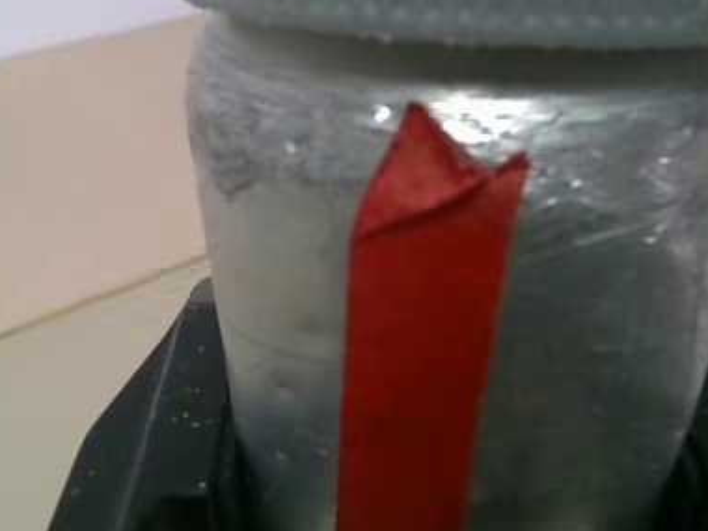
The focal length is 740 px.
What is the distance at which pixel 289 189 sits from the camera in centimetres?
5.5

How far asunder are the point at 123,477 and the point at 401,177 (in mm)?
32

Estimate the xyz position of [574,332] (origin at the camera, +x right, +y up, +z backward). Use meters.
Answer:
(0.016, -0.005, -0.054)

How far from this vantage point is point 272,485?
0.206 ft

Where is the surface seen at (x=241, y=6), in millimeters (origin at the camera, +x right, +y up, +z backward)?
(-8, 19, -54)

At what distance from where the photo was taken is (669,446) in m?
0.062

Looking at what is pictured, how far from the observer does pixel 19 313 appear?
236mm

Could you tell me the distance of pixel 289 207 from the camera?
0.056 meters

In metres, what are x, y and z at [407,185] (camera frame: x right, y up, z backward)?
(0.004, 0.006, -0.054)

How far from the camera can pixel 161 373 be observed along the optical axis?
69 mm

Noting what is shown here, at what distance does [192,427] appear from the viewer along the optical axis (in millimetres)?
63

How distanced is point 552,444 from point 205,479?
2.7 centimetres

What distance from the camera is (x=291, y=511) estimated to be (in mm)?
63

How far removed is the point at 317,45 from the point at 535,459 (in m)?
0.035

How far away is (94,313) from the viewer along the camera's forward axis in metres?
0.234

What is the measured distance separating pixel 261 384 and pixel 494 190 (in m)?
0.024

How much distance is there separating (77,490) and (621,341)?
4.4cm
